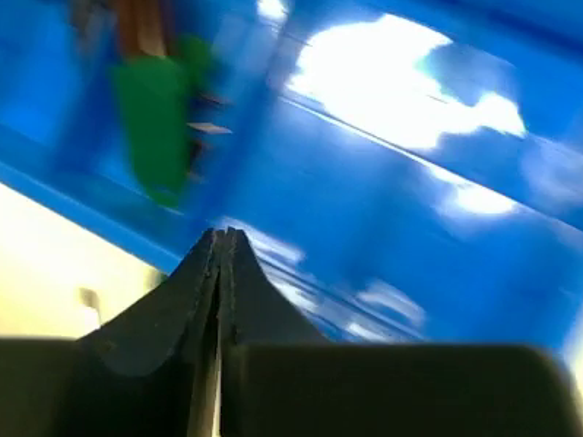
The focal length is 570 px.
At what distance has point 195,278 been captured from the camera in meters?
0.11

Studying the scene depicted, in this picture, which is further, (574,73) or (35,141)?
(35,141)

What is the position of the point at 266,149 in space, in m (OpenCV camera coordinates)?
(-0.015, -0.040, 0.328)

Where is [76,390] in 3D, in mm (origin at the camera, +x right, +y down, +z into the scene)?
(-16, 13, 41)

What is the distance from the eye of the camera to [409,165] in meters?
0.32

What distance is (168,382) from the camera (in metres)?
0.07

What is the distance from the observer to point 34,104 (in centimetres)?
34.9

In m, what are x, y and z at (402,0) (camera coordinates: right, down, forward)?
(0.061, -0.120, 0.312)

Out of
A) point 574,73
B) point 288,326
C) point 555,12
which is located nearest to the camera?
point 288,326

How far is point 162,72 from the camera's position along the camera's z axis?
27.7cm

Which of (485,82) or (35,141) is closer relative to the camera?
(485,82)

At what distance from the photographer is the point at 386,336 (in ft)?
1.06

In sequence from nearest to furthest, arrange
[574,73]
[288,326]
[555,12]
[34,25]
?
[288,326] < [555,12] < [574,73] < [34,25]

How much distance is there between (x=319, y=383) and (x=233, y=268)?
0.249 feet

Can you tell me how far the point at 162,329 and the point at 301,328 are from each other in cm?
2.1

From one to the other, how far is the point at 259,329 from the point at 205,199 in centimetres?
23.1

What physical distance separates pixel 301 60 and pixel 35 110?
0.17m

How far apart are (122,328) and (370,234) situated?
24.9 cm

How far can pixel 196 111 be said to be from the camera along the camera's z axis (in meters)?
0.31

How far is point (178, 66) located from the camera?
27.8 centimetres

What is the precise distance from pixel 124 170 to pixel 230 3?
11.7 cm

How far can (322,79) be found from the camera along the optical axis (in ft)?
1.05

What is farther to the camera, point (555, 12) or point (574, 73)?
point (574, 73)
